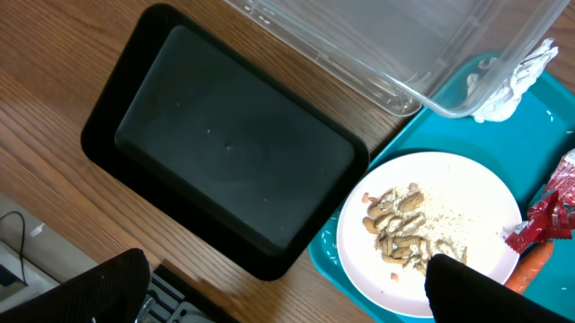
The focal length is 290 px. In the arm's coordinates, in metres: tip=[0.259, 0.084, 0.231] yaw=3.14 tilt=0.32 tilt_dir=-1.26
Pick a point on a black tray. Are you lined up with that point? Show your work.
Black tray: at (200, 133)
Where the gripper would land: (309, 160)
Gap right in the picture ≈ -0.126 m
Gap up in the picture ≈ 0.030 m
Picture right, in the arm's axes = (cos(yaw), sin(yaw)) = (cos(3.14), sin(3.14)) = (-1.000, 0.002)
Picture up, in the arm's axes = (-sin(yaw), cos(yaw)) = (-0.002, -1.000)
Move = gap right × picture right + gap up × picture up = -0.126 × (-1.000, 0.002) + 0.030 × (-0.002, -1.000) = (0.126, -0.030) m
Goal = tip + move = (0.259, 0.084) + (0.126, -0.030) = (0.385, 0.054) m
Distance to move = √(0.126² + (-0.030)²) = 0.130 m
Lined up (within 0.02 m)? 0.130 ≥ 0.02, so no
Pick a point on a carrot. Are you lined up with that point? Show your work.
Carrot: at (532, 264)
Where the gripper would land: (309, 160)
Gap right in the picture ≈ 0.234 m
Gap up in the picture ≈ -0.101 m
Picture right, in the arm's axes = (cos(yaw), sin(yaw)) = (cos(3.14), sin(3.14)) = (-1.000, 0.002)
Picture up, in the arm's axes = (-sin(yaw), cos(yaw)) = (-0.002, -1.000)
Move = gap right × picture right + gap up × picture up = 0.234 × (-1.000, 0.002) + (-0.101) × (-0.002, -1.000) = (-0.234, 0.101) m
Goal = tip + move = (0.259, 0.084) + (-0.234, 0.101) = (0.025, 0.185) m
Distance to move = √((-0.234)² + 0.101²) = 0.255 m
Lined up (within 0.02 m)? 0.255 ≥ 0.02, so no
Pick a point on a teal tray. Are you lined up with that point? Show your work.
Teal tray: at (519, 146)
Where the gripper would land: (309, 160)
Gap right in the picture ≈ 0.217 m
Gap up in the picture ≈ 0.020 m
Picture right, in the arm's axes = (cos(yaw), sin(yaw)) = (cos(3.14), sin(3.14)) = (-1.000, 0.002)
Picture up, in the arm's axes = (-sin(yaw), cos(yaw)) = (-0.002, -1.000)
Move = gap right × picture right + gap up × picture up = 0.217 × (-1.000, 0.002) + 0.020 × (-0.002, -1.000) = (-0.217, -0.020) m
Goal = tip + move = (0.259, 0.084) + (-0.217, -0.020) = (0.042, 0.064) m
Distance to move = √((-0.217)² + (-0.020)²) = 0.218 m
Lined up (within 0.02 m)? 0.218 ≥ 0.02, so no
